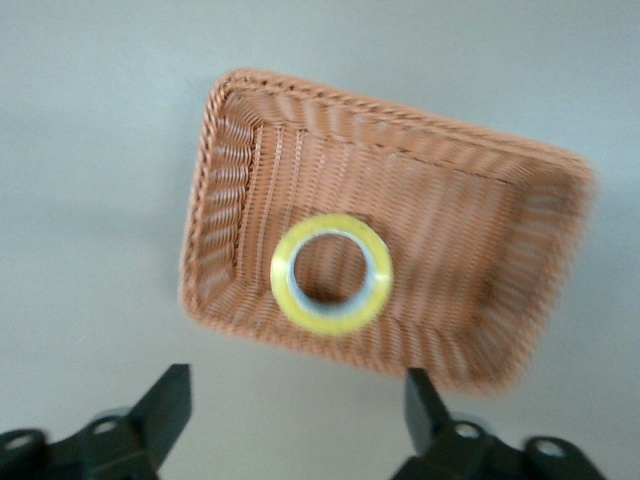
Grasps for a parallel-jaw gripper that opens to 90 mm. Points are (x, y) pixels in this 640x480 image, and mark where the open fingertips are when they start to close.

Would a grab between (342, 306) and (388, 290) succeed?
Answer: No

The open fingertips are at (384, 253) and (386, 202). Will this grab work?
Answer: No

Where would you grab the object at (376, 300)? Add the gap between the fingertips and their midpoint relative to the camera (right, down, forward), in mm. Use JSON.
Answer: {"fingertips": [[355, 269], [398, 272]], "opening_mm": 42, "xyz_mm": [54, 26, 387]}

